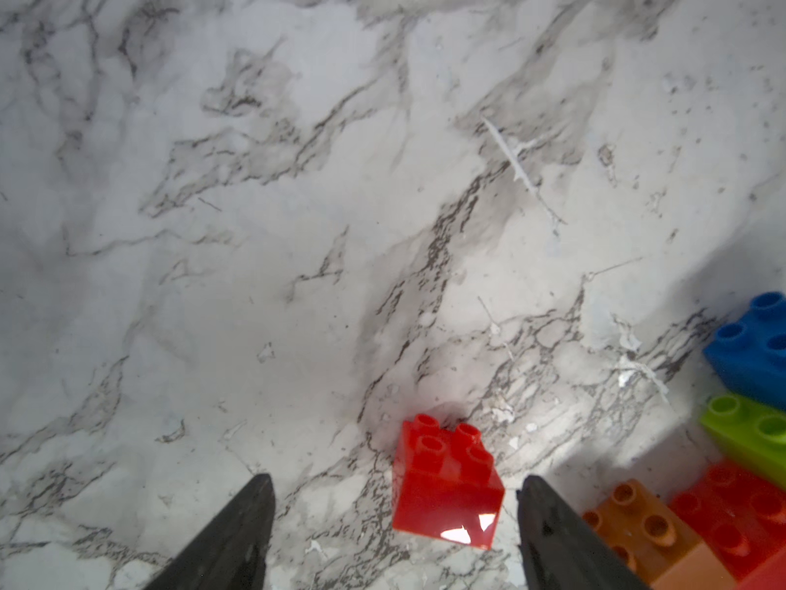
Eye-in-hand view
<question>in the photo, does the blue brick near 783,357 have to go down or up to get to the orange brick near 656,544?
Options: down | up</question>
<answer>down</answer>
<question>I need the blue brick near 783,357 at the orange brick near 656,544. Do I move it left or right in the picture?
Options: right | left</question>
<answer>left</answer>
